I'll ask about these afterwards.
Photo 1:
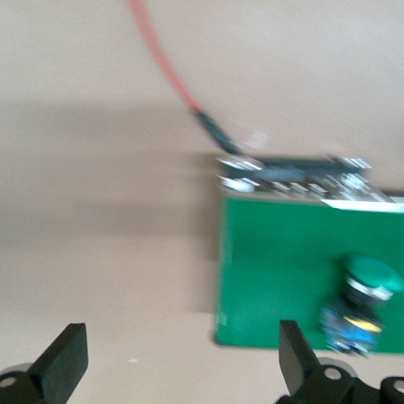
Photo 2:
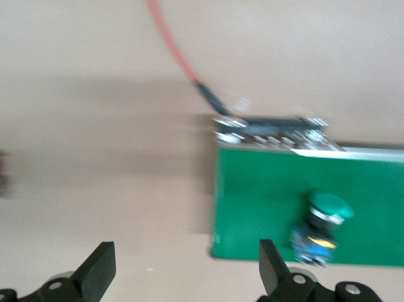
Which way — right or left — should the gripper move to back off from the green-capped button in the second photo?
left
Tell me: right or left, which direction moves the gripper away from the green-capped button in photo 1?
left
